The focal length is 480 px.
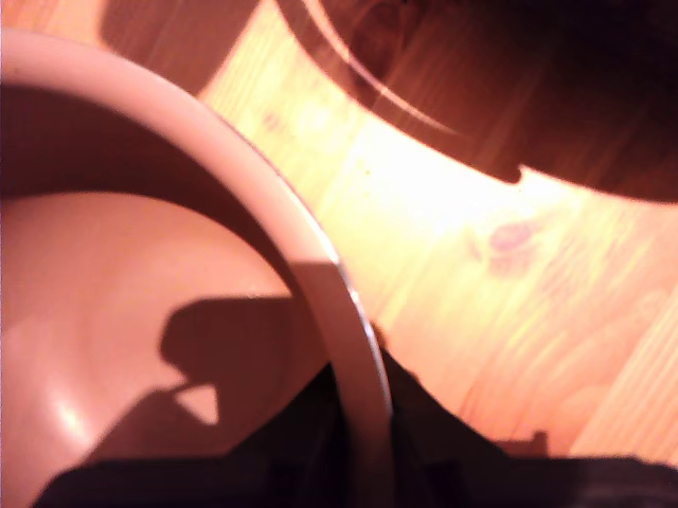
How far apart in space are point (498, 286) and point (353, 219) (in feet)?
0.224

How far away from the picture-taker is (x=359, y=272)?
0.208 meters

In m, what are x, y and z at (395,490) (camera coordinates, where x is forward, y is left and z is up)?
(0.101, -0.011, -0.050)

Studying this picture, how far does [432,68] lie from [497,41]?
0.029 m

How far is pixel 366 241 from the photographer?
0.682ft

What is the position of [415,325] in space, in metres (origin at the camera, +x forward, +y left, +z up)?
(0.207, -0.032, -0.032)

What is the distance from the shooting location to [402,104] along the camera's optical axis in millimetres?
206

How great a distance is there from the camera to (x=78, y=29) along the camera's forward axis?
214 mm

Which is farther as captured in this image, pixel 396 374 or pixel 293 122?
pixel 293 122

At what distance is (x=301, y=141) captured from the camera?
209 millimetres

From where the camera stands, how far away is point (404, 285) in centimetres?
20.7

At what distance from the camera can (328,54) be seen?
207 millimetres

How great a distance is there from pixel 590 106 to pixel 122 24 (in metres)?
0.205

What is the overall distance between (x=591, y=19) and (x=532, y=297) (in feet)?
0.388

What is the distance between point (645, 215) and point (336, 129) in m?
0.134

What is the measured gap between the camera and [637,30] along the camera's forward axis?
198 millimetres

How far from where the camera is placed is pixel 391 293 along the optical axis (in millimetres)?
208

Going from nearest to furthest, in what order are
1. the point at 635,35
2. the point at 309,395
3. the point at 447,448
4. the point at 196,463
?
the point at 196,463, the point at 447,448, the point at 309,395, the point at 635,35

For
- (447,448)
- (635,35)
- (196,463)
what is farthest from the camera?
(635,35)

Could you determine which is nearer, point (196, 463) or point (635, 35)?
point (196, 463)

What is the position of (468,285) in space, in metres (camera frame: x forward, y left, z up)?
(0.206, -0.054, -0.014)

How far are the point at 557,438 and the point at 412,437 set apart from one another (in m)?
0.151

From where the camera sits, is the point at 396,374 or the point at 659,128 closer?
the point at 396,374
